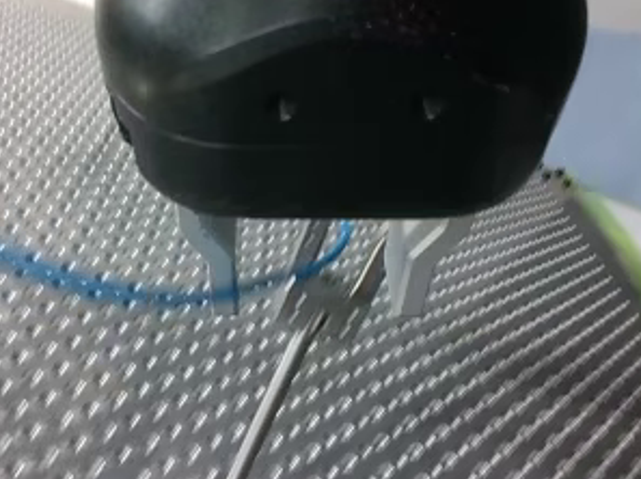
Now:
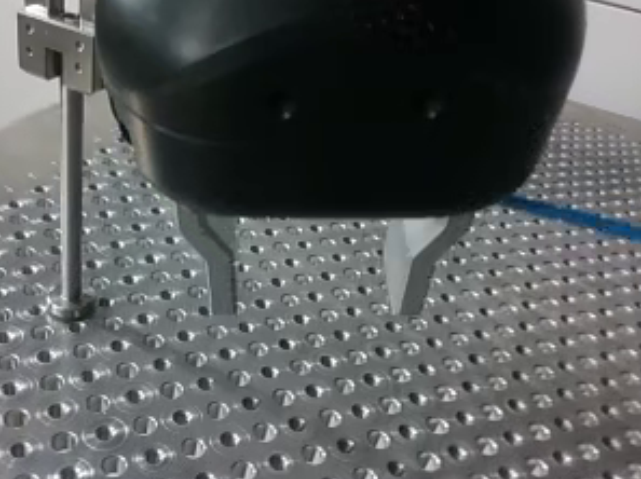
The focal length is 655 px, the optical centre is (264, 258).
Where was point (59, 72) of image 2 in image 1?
out of view
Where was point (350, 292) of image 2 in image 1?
[1, 177]
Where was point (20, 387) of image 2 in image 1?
out of view
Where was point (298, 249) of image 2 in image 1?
out of view
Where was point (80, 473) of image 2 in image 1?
out of view
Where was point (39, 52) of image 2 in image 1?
out of view
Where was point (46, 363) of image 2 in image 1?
out of view
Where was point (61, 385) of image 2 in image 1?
out of view
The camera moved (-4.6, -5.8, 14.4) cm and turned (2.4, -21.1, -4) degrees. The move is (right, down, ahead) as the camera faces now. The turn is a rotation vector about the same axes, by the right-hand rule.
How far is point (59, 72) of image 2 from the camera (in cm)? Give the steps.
Match in image 1: out of view, so can't triangulate
Depth by eye ≈ 21.9 cm
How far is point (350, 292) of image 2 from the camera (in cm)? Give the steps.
Match in image 1: (1, 177)
Lens distortion: small
Without the rotation = (1, 177) rotated by (-2.4, 21.1, 4) degrees = (260, 201)
Disparity in y = 201 - 292 = -91 px
Pixels from centre = 201 - 258 = -57 px
Depth = (focal length · move down - pixels from centre · move ahead) / disparity = (655 · (-5.8) - (-57) · 14.4) / (-91) = (-3799 - (-820.8)) / (-91) = -2978.2 / (-91) = 32.7 cm
